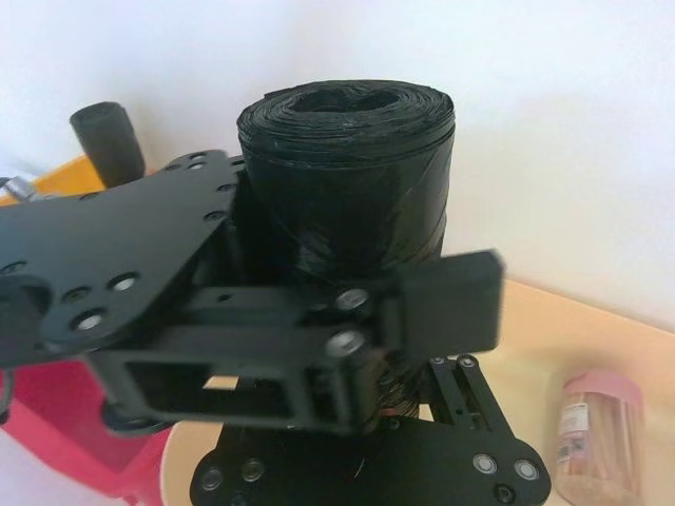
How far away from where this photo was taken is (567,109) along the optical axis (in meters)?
0.231

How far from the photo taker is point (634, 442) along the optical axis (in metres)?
0.263

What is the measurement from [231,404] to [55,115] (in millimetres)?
579

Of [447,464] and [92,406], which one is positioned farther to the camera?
[92,406]

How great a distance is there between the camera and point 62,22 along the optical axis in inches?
15.72

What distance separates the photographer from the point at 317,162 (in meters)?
0.083

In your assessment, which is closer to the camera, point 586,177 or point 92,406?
point 586,177

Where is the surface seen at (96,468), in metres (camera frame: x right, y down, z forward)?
(-0.138, 0.123, 0.233)

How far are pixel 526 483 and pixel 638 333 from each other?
0.803ft

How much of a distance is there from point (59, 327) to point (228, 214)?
0.039 meters

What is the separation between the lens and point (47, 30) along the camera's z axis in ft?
1.364

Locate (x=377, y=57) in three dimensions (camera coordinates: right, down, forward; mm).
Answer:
(25, -128, 270)

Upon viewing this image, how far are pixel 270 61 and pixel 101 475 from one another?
0.294m

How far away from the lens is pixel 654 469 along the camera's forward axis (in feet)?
0.890

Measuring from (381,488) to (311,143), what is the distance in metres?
0.079

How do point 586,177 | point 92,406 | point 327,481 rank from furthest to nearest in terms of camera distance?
point 92,406 → point 586,177 → point 327,481

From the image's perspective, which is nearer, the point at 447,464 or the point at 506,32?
the point at 447,464

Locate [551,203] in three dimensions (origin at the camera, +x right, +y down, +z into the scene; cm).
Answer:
(14.0, -3.2, 27.2)

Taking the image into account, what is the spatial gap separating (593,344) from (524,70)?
0.661ft

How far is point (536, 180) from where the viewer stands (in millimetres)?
267

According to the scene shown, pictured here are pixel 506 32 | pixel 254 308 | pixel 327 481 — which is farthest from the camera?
pixel 506 32

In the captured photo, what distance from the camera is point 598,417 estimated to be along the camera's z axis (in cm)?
26.9

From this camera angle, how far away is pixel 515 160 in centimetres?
26.6
